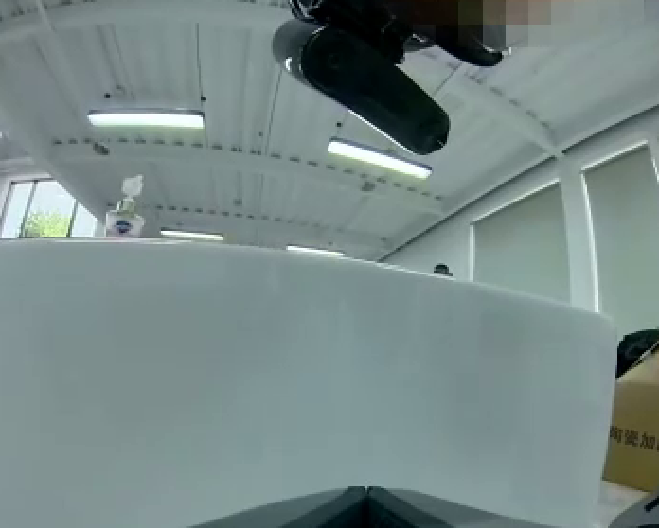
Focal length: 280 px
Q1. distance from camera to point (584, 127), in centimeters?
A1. I'd say 212.3 cm.

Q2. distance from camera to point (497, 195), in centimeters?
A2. I'd say 349.8 cm.

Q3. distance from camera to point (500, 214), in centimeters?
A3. I'd say 344.6 cm.

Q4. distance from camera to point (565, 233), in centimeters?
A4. I'd say 251.2 cm.

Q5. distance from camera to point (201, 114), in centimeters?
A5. I'd say 253.7 cm.

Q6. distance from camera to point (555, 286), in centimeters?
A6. I'd say 250.7 cm.

